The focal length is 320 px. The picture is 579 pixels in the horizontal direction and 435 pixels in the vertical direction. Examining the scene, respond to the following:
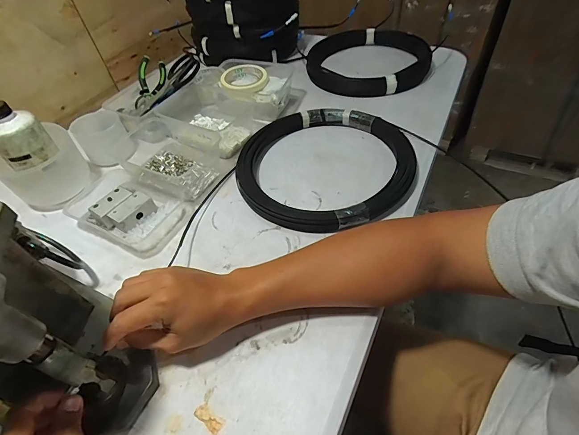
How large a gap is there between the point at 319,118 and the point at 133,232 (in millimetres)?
391

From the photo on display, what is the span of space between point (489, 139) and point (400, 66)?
0.824 meters

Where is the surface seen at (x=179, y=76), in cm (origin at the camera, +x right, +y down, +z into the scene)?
(-22.4, -28.7, 64.9)

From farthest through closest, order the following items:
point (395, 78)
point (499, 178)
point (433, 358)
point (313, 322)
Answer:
point (499, 178) > point (395, 78) > point (433, 358) > point (313, 322)

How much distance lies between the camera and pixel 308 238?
1.521 feet

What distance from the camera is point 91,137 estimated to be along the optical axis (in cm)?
58.8

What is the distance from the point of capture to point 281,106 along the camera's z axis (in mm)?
664

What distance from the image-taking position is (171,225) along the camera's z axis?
50.6cm

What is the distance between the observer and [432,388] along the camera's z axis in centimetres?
42.0

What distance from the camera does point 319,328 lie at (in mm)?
372

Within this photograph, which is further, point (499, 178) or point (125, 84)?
point (499, 178)

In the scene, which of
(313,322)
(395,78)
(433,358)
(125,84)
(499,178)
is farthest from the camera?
(499,178)

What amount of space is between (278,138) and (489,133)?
118.9cm

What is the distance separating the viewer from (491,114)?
130.1 centimetres

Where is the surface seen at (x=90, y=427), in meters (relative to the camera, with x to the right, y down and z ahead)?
(-0.196, 0.206, 0.313)

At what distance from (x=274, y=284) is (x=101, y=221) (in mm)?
337

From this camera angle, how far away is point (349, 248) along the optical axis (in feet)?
1.161

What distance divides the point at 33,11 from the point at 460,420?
107.3 centimetres

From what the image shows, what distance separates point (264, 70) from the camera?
67.8 centimetres

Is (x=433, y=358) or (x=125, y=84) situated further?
(x=125, y=84)

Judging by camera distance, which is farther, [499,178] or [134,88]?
[499,178]

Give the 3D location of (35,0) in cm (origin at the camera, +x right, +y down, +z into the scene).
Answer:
(-54.6, -46.8, 68.5)

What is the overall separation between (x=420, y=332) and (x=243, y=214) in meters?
0.335
